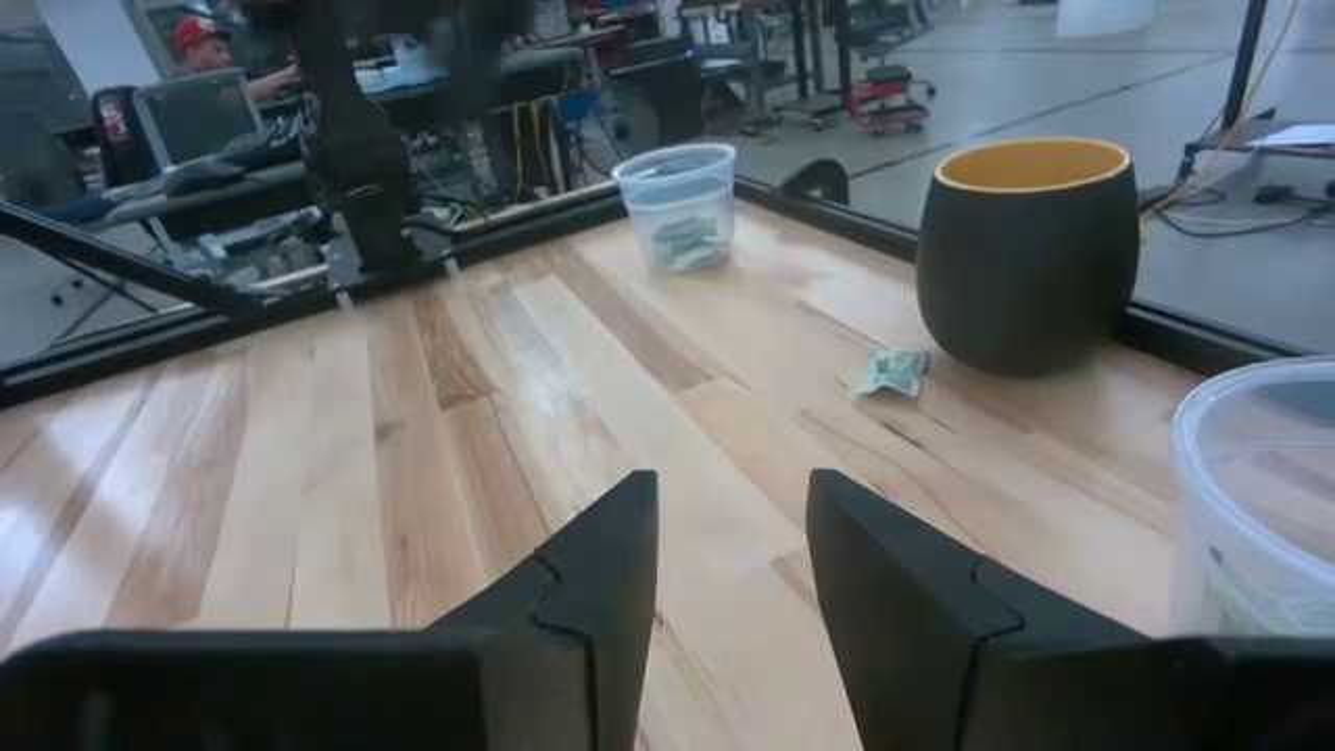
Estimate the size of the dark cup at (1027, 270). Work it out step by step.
Actual size: about 12.8 cm
Opposite edges: (1027, 140), (1027, 374)
Size in the image = 374 - 140 = 234 px
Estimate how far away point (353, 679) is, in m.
0.035
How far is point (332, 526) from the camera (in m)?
0.364
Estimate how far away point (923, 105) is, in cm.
383.4
